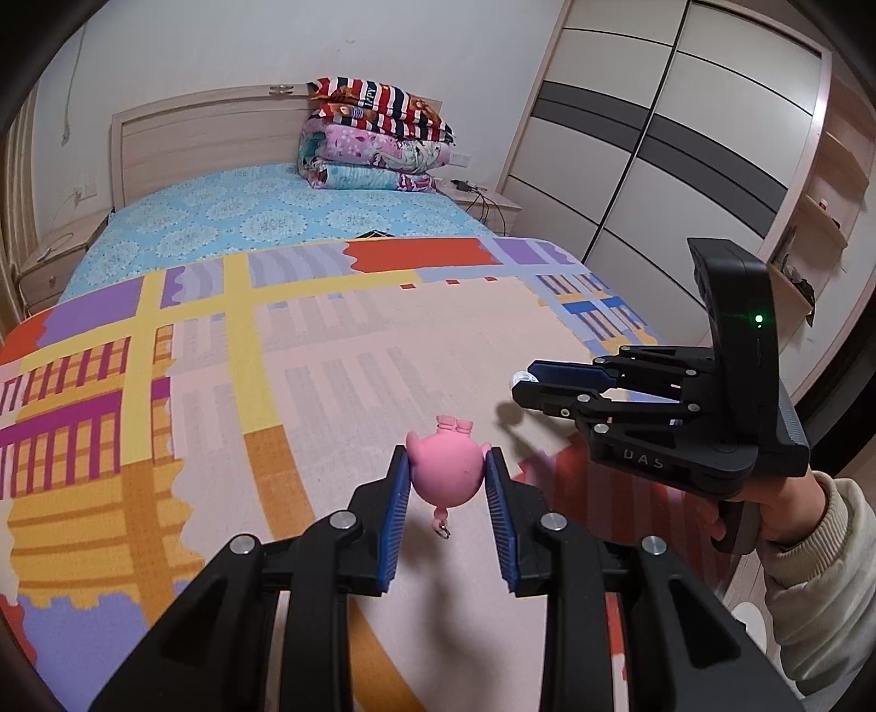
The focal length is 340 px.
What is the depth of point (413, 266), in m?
0.328
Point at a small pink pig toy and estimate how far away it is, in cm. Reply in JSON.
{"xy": [445, 460], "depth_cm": 11.4}
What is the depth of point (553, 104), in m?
1.542
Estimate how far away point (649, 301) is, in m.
1.506
